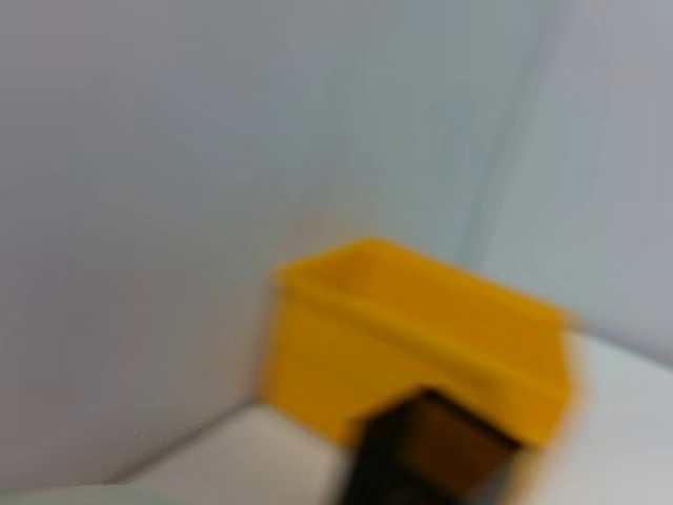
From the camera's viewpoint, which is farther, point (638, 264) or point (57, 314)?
point (638, 264)

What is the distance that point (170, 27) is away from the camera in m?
0.290

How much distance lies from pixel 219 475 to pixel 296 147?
21.8 cm

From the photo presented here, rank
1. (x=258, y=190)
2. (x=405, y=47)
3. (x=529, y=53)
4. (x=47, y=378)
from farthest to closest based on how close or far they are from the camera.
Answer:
(x=529, y=53) > (x=405, y=47) > (x=258, y=190) > (x=47, y=378)

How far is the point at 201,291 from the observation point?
0.371 meters

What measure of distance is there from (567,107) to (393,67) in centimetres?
37.3

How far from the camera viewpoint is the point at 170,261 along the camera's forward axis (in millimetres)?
342

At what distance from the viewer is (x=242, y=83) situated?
0.342 meters

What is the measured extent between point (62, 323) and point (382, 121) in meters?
0.275

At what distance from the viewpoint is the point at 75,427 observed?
33.3cm

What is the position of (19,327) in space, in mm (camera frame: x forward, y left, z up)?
(284, 136, -32)

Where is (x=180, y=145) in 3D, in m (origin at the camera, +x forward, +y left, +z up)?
(0.321, 0.075, 0.055)

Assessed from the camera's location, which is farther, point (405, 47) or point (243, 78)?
point (405, 47)

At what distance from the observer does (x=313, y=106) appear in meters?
0.394

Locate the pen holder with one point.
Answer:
[426, 453]

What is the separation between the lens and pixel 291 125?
382 millimetres

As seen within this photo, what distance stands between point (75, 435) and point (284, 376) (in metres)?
0.175

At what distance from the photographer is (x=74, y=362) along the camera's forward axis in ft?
1.038
